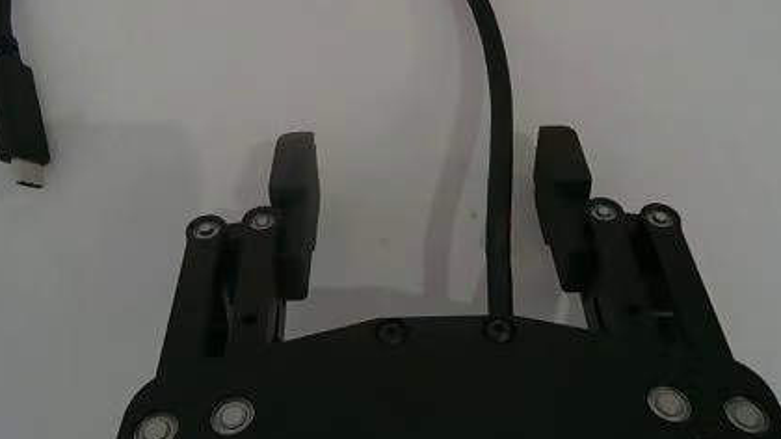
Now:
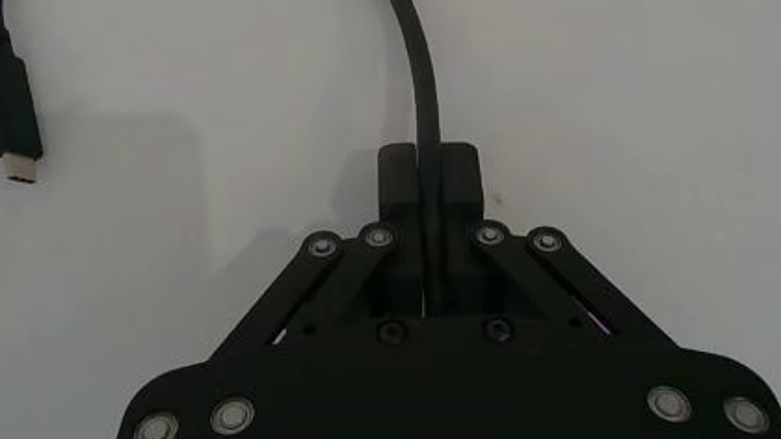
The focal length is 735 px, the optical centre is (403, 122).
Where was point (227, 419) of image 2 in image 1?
on the gripper
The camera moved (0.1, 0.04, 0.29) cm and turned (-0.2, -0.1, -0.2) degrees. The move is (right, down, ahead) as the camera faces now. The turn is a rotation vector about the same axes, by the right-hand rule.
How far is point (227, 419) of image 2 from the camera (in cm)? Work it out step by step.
In image 1: it moves with the camera, so can't triangulate
Depth: about 9.7 cm
